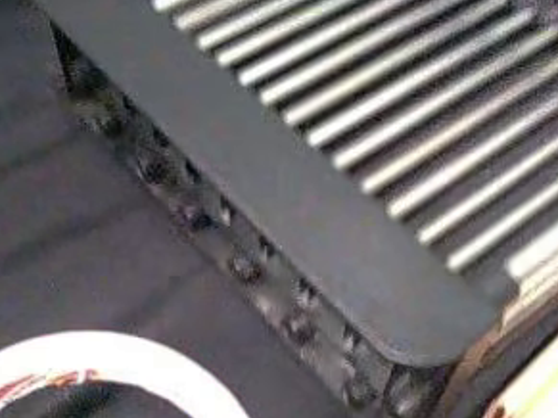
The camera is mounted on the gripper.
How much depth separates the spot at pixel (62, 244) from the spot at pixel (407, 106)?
Approx. 47 mm.

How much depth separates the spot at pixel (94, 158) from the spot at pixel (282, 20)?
Approx. 50 mm.

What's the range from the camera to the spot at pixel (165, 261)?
Approx. 299 mm.

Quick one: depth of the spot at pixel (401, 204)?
Approx. 301 mm.

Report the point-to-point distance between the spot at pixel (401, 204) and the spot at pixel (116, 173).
Approx. 124 mm.

